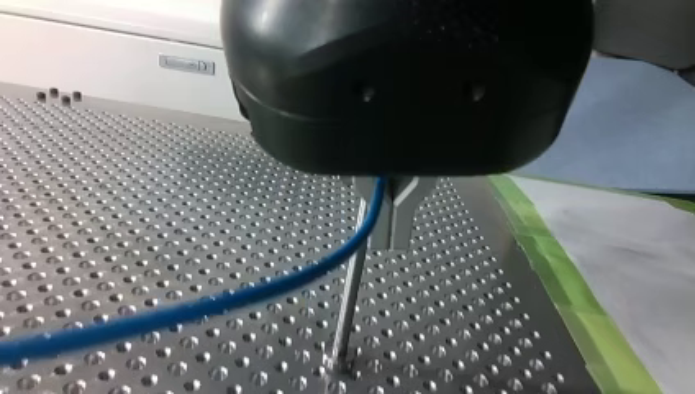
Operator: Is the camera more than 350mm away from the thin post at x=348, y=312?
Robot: no
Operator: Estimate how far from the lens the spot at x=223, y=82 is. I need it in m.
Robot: 1.107m
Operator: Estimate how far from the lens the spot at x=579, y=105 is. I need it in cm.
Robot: 94.0cm
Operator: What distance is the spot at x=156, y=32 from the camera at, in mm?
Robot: 1061mm
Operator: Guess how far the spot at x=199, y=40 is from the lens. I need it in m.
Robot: 1.072m
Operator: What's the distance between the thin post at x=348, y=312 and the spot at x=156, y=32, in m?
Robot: 1.004m
